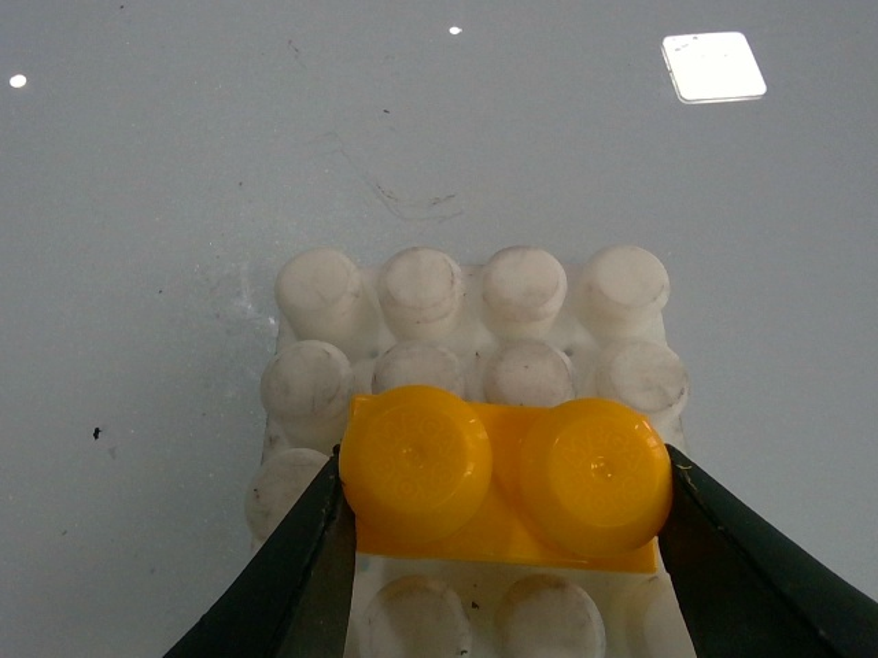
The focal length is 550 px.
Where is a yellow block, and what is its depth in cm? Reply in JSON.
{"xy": [449, 479], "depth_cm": 9.1}
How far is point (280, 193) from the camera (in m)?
0.212
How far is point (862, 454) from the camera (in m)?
0.166
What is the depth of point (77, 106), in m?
0.234
